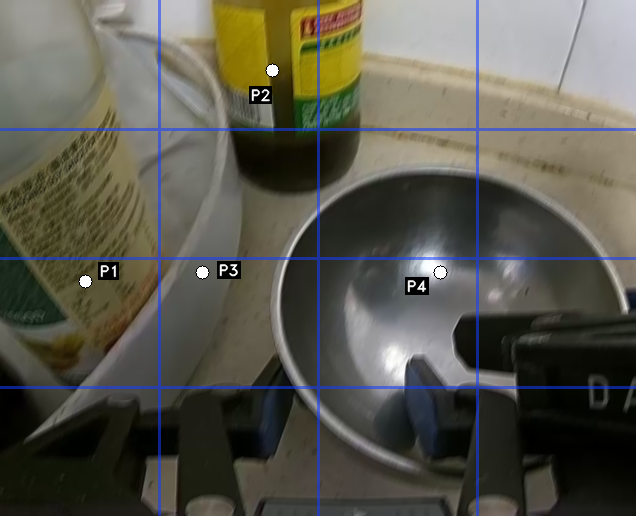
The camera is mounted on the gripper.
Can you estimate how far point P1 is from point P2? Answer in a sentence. The actual distance between point P2 and point P1 is close to 116 mm.
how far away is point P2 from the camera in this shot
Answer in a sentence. Point P2 lies at roughly 181 mm from the camera.
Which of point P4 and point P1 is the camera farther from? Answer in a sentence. Of point P4 and point P1, the more remote from the camera is point P4.
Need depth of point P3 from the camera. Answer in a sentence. The estimated depth of point P3 from the camera is 155 mm.
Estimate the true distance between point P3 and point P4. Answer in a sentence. Taking depth into account, point P3 and point P4 are 84 mm apart.
